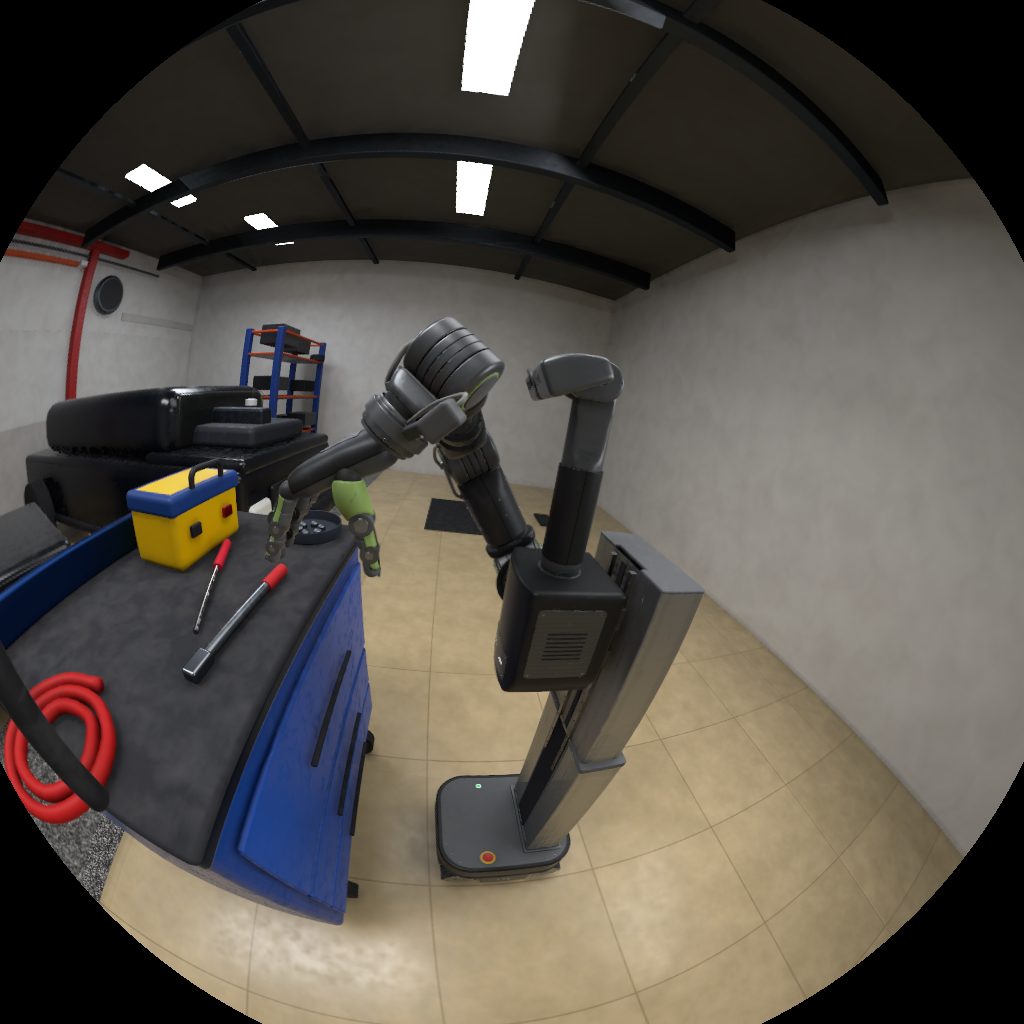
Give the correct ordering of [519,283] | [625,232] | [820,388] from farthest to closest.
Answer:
[519,283] → [625,232] → [820,388]

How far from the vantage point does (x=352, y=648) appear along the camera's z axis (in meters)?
0.873

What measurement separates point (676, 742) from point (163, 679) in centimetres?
206.2

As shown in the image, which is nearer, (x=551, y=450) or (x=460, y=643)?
(x=460, y=643)

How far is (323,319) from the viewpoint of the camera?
5.251 meters

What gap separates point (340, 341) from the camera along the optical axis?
17.939 ft

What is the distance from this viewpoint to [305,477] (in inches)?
9.69

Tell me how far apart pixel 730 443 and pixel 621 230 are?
10.116ft

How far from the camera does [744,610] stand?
2667 millimetres

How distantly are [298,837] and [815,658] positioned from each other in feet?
10.377

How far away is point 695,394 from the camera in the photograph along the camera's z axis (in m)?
3.674

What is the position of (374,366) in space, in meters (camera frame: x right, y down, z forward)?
(-2.606, -2.757, 5.752)

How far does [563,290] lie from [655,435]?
367.8cm

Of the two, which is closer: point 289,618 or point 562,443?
point 289,618

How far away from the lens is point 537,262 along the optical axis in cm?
484.9

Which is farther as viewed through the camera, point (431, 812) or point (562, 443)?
point (562, 443)

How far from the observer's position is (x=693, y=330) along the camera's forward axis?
3.637 m

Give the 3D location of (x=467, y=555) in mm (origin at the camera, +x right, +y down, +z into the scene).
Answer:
(-440, 430, 3357)

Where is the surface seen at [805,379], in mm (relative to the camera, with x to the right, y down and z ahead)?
(2565, -1158, 2065)

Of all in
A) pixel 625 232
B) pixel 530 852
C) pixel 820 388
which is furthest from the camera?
pixel 625 232

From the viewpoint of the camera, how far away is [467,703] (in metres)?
1.593

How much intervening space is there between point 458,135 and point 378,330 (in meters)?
4.303

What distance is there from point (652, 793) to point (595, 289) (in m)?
7.286
